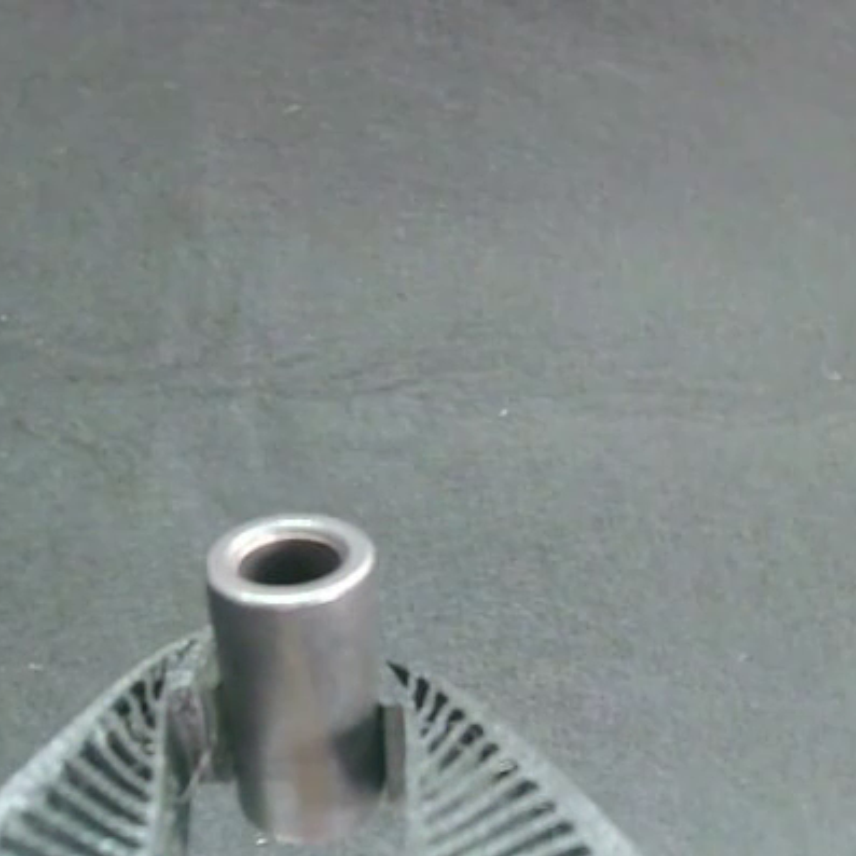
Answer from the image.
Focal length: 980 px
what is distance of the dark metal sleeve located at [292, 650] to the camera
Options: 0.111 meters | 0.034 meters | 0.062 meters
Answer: 0.111 meters
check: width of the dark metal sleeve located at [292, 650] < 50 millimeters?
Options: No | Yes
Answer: Yes
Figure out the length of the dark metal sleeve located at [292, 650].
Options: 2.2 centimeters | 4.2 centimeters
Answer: 4.2 centimeters
